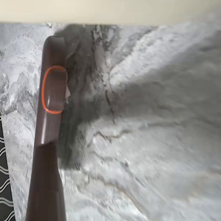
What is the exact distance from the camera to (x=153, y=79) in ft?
0.512

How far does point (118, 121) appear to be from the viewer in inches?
7.08

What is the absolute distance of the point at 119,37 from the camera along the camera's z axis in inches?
6.89

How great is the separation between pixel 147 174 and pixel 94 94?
0.259 feet

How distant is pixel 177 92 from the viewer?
0.475 feet

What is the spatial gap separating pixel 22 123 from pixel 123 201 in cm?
23.7

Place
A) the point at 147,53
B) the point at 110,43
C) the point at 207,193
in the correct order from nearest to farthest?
the point at 207,193
the point at 147,53
the point at 110,43

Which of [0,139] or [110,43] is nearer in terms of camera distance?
[110,43]

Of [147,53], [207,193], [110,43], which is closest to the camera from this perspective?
[207,193]

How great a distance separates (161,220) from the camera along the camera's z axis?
156mm

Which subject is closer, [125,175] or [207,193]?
[207,193]

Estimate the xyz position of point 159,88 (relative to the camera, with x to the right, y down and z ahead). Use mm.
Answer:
(29, -13, 153)

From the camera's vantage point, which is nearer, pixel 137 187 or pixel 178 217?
pixel 178 217

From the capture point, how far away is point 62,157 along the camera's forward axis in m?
0.250

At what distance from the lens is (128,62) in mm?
171

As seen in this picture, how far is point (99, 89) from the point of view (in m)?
0.195

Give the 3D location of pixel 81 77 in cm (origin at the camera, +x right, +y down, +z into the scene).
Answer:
(-2.9, -3.0, 21.3)

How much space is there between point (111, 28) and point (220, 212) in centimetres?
13.5

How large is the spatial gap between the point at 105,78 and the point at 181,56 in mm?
64

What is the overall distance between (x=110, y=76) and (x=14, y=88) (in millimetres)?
250

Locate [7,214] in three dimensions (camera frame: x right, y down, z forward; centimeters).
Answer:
(-26.2, 25.4, 48.1)

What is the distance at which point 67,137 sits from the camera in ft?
0.787

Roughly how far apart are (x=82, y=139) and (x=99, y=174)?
3.8cm
